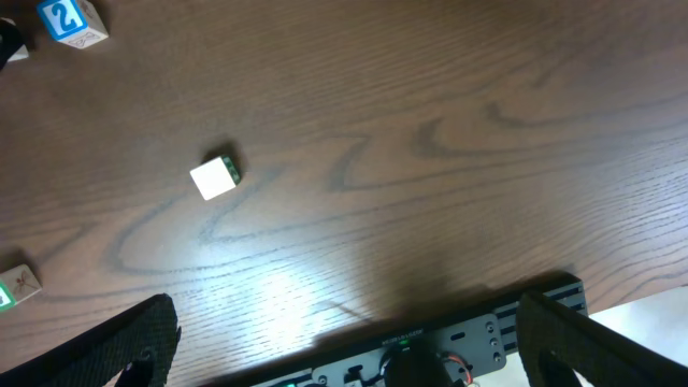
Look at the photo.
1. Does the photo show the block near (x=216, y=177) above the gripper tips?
Yes.
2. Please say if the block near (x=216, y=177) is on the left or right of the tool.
It's left for the block near (x=216, y=177).
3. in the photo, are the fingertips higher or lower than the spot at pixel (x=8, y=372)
The fingertips are higher in the photo.
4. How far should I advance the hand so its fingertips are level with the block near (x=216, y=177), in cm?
Roughly 21.2 centimeters.
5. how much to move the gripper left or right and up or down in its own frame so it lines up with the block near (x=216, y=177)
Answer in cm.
Move the gripper 11.1 centimeters left and 4.5 centimeters down.
